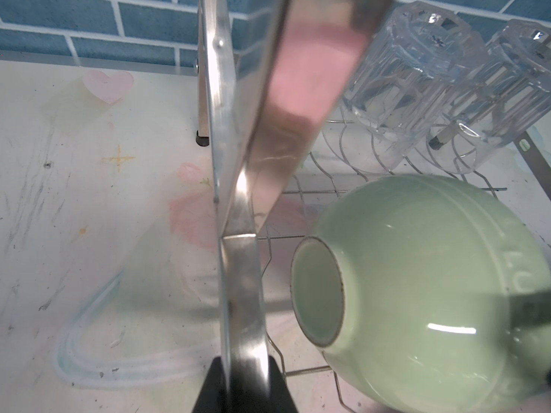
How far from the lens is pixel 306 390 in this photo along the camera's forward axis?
0.649 ft

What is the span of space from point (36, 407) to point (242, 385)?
0.189 meters

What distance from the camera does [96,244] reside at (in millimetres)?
195

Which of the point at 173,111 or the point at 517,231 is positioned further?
the point at 173,111

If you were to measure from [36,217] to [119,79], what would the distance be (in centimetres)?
16.8

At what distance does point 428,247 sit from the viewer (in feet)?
0.334

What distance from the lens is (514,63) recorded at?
238 millimetres

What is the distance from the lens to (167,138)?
0.852 ft

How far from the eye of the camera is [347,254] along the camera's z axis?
0.344ft

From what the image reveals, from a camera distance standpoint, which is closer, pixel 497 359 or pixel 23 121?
pixel 497 359

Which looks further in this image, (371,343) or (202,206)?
(202,206)

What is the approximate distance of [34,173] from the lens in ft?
0.668

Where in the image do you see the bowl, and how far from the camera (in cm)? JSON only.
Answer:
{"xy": [418, 286], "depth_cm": 9.7}

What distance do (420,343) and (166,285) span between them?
177mm

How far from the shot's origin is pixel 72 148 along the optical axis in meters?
0.224

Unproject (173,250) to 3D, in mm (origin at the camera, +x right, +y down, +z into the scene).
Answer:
(-92, 37, 212)

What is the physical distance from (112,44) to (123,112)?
0.336 feet

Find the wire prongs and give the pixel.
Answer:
(317, 192)

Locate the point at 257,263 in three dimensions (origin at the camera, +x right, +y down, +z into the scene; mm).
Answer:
(-6, 16, 73)
